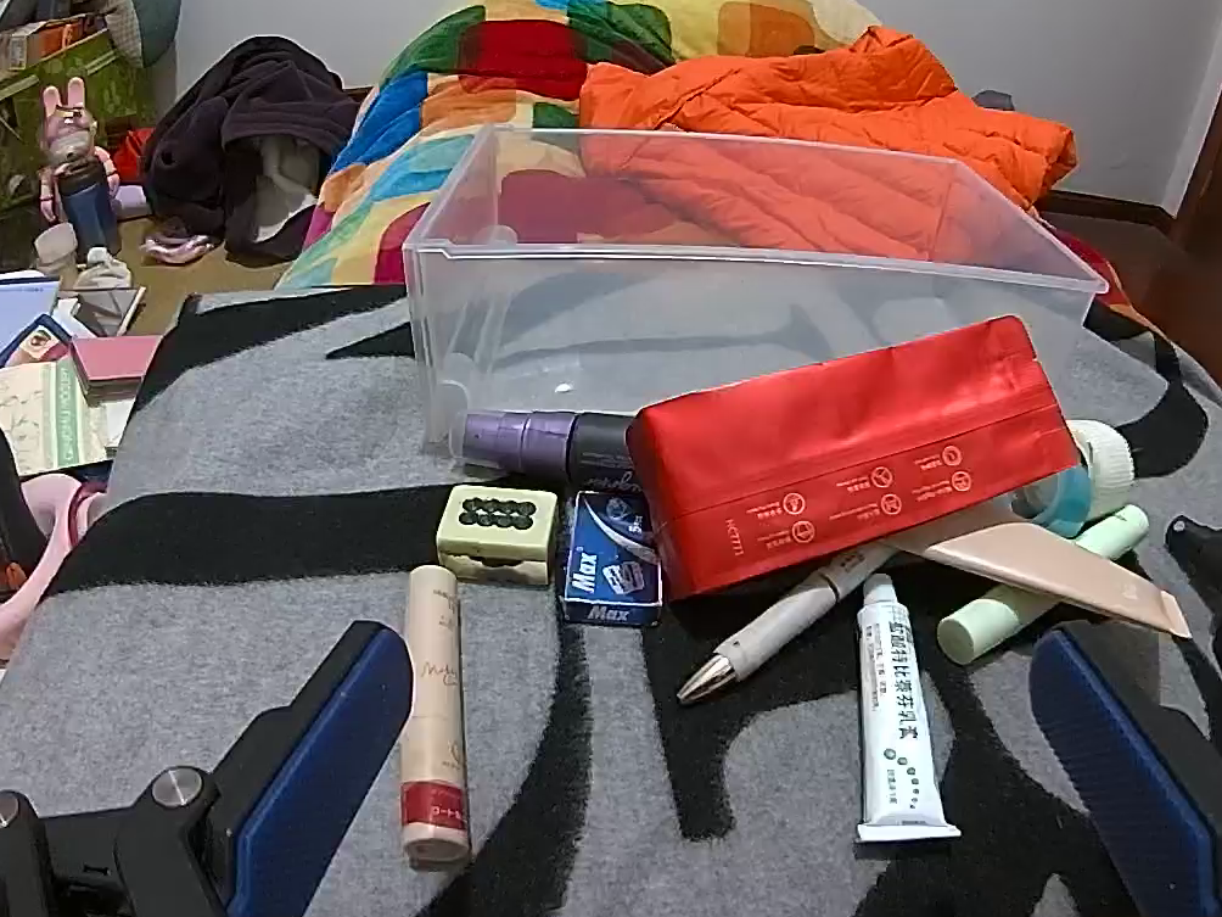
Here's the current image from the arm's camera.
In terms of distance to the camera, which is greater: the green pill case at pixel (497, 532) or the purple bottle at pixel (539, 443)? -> The purple bottle.
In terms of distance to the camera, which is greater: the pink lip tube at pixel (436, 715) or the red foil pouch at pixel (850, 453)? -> The red foil pouch.
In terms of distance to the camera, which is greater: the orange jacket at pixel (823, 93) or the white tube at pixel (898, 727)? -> The orange jacket.
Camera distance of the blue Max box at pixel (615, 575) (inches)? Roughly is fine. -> 8 in.
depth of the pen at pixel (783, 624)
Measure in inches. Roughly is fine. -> 8 in.
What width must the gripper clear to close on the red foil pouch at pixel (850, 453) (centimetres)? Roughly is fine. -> 5 cm.
